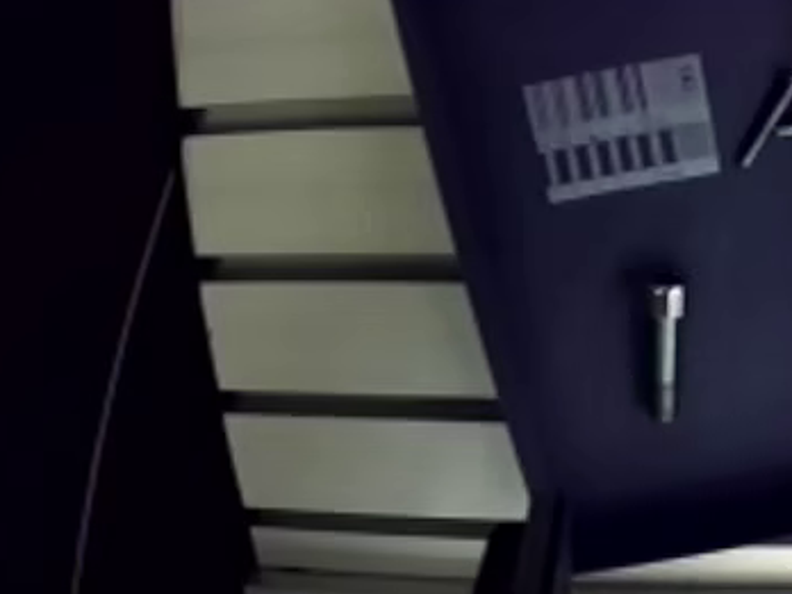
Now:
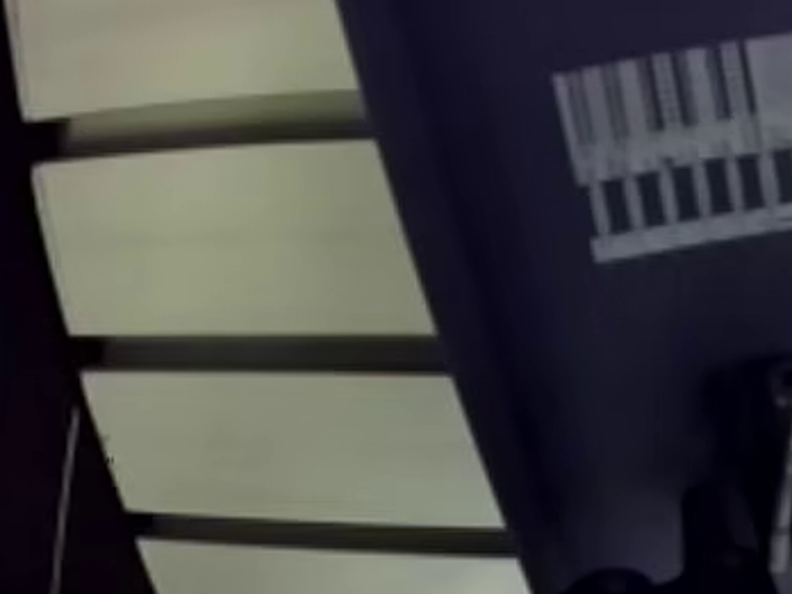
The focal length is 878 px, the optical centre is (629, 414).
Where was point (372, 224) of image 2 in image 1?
[411, 180]
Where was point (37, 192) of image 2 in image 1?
[184, 154]
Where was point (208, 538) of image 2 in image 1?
[277, 411]
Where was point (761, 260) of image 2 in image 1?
[654, 201]
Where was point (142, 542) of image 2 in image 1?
[227, 417]
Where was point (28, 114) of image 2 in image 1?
[183, 103]
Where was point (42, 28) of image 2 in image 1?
[199, 47]
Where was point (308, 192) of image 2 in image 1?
[371, 159]
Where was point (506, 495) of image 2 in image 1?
[490, 343]
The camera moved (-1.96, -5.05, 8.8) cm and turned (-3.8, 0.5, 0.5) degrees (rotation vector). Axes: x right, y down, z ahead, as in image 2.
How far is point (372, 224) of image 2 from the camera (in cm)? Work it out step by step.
In image 1: (411, 180)
Lens distortion: too large to triangulate
Estimated depth: about 15.9 cm
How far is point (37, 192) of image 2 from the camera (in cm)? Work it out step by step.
In image 1: (184, 154)
Lens distortion: too large to triangulate
Estimated depth: about 14.9 cm
